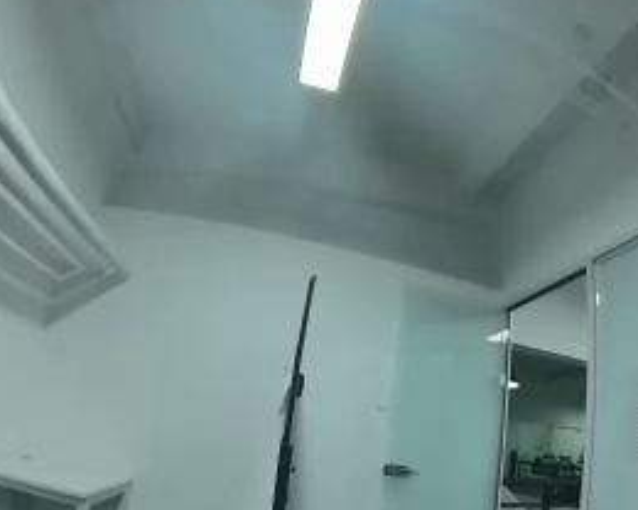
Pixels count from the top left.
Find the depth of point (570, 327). 285.9 cm.
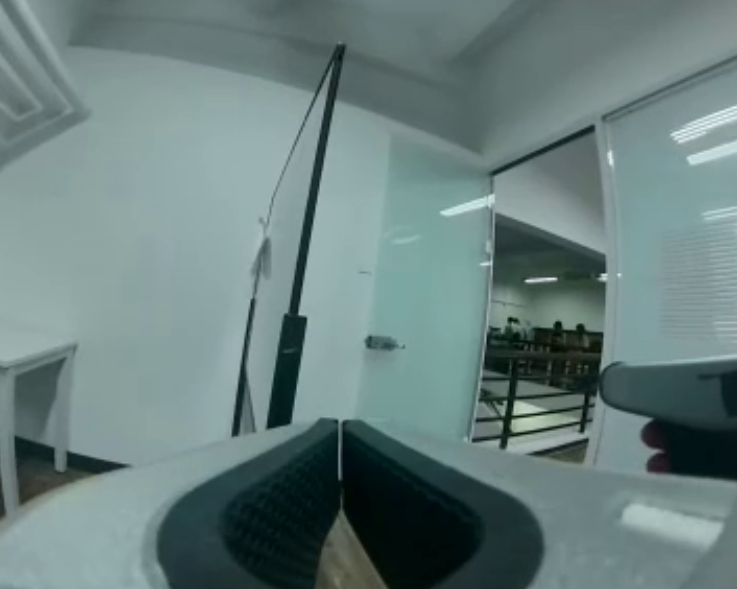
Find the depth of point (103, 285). 134.0 cm.
